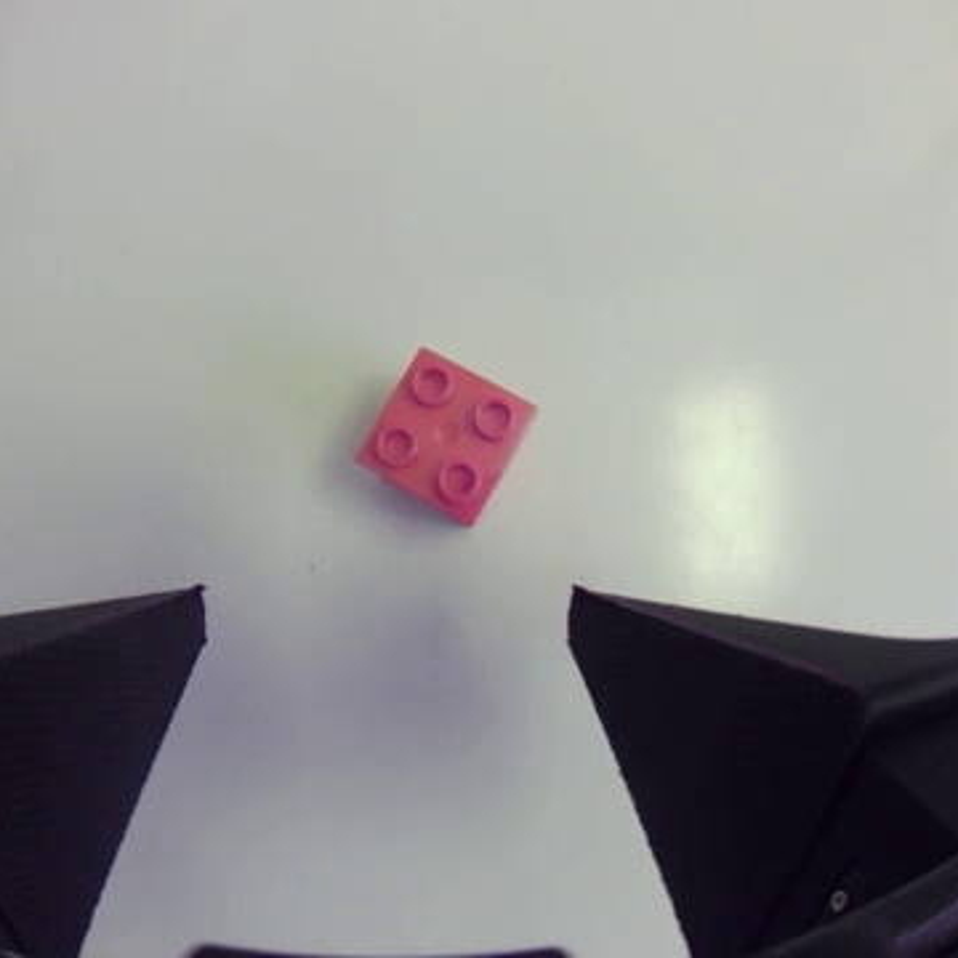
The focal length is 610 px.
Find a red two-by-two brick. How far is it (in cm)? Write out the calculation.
Location: (445, 437)
Opposite edges: (412, 494), (479, 376)
Size in pixels = √((479 - 412)² + (494 - 376)²) = 136 px
Real size ≈ 3.1 cm
Depth = focal length × real size / size in pixels = 610 × 3.1 / 136 = 13.9 cm
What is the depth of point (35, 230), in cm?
21.1
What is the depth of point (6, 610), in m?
0.190
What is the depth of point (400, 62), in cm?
19.7
